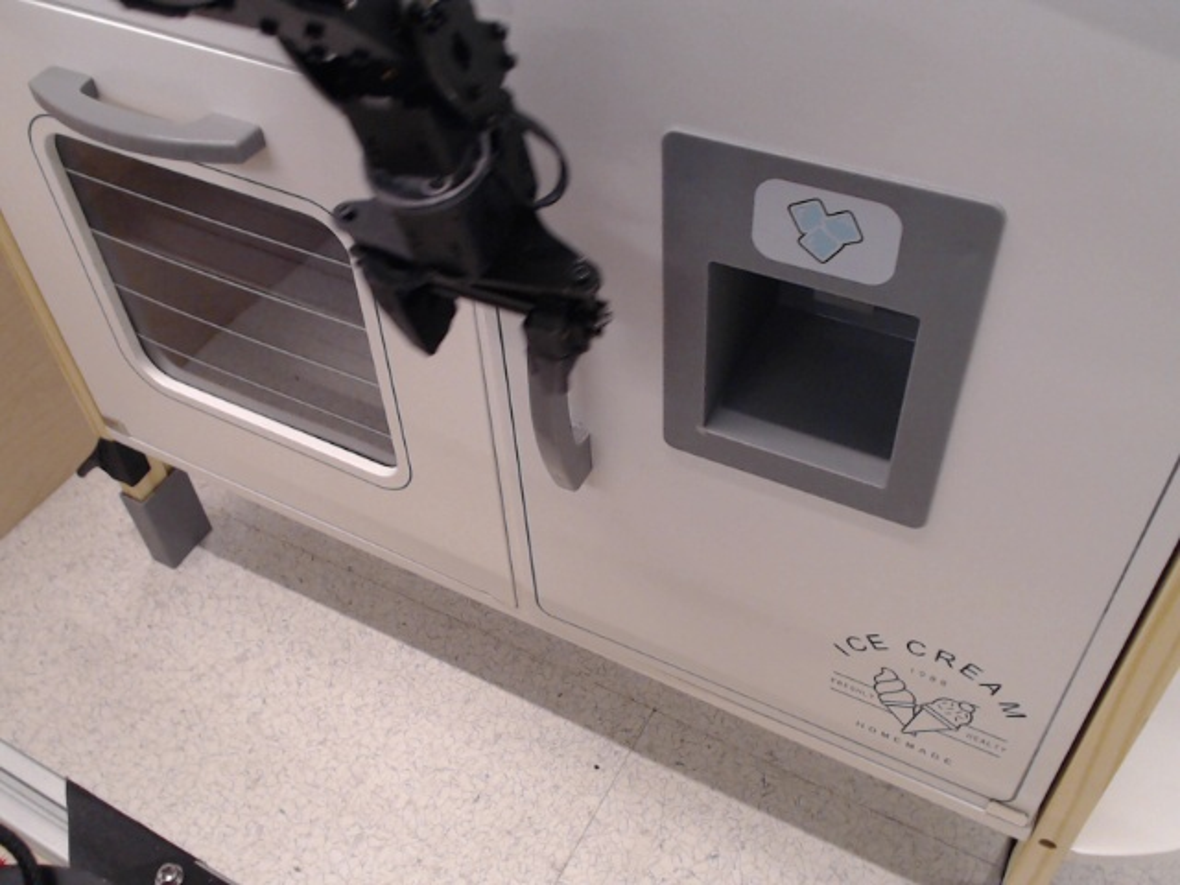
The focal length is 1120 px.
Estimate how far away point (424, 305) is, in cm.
43.0
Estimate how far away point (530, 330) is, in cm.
38.6
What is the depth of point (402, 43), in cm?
28.1
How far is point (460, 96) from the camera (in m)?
0.310
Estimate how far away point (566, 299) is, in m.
0.381
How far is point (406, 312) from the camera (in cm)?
41.9
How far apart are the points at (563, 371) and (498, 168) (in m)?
0.080
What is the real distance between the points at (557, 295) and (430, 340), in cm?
8.0
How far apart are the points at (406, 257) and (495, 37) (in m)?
0.087
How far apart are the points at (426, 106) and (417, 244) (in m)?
0.070
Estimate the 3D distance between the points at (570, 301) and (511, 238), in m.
0.029
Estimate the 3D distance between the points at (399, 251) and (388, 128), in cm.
7.1
